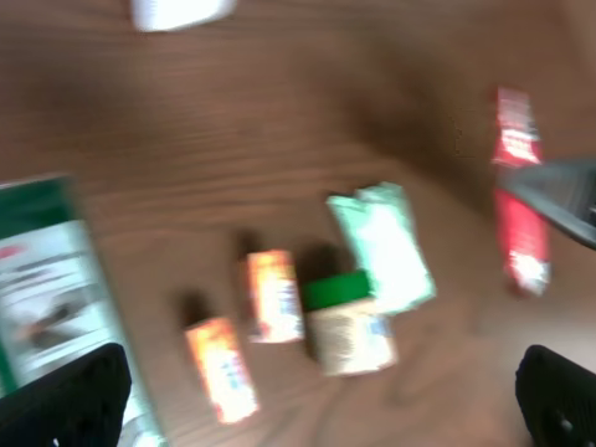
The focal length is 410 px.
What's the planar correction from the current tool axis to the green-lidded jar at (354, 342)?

1.2 inches to the right / 6.5 inches down

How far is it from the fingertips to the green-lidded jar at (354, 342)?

10.0 inches

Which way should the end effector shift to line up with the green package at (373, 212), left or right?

right

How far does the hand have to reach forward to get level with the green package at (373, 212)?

12.5 inches

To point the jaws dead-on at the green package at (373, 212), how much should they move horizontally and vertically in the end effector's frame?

2.2 inches to the right / 4.1 inches down

